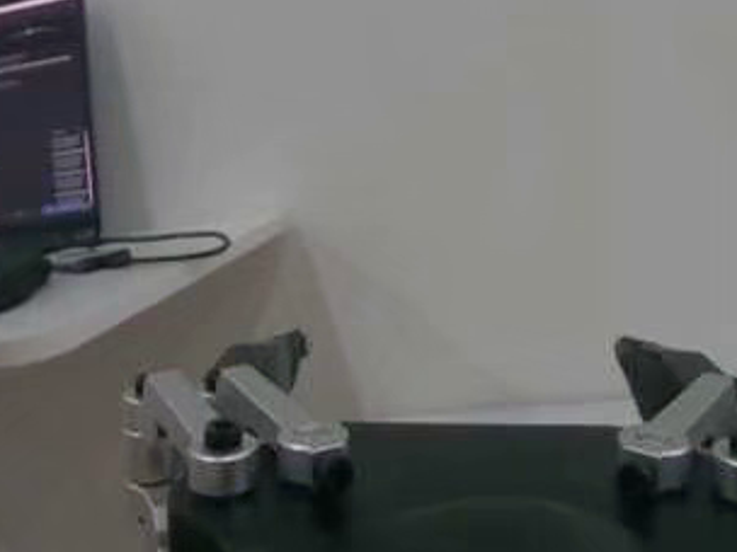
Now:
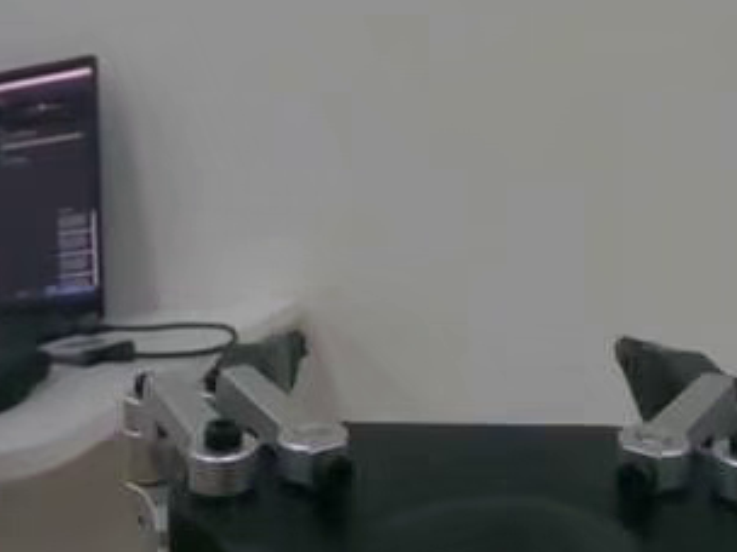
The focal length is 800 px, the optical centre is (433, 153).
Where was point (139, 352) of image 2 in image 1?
[135, 258]
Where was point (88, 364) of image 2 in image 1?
[86, 271]
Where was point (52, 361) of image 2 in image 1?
[52, 270]
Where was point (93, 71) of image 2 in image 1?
out of view
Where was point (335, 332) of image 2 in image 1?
[327, 250]
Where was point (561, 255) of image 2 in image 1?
[542, 164]
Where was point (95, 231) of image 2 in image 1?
[89, 151]
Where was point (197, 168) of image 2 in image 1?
[186, 88]
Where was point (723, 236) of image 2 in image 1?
[698, 142]
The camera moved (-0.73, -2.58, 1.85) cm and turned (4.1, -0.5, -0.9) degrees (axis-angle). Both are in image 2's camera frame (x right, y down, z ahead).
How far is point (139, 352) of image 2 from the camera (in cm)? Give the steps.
Same point in image 1: (135, 258)
Lens distortion: small
Without the rotation = (135, 258) rotated by (-4.1, 0.5, 0.9) degrees = (137, 312)
Shift in y = 312 - 352 = -40 px
Pixels from centre = 312 - 153 = 159 px
Depth = (focal length × move down - pixels from centre × move ahead) / shift = (800 × (-2.58) - 159 × 1.85) / (-40) = (-2064 - 294.15) / (-40) = -2358.15 / (-40) = 59.0 cm
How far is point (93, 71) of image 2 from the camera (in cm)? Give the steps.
Same point in image 1: out of view, so can't triangulate
Estimated depth ≈ 76.9 cm
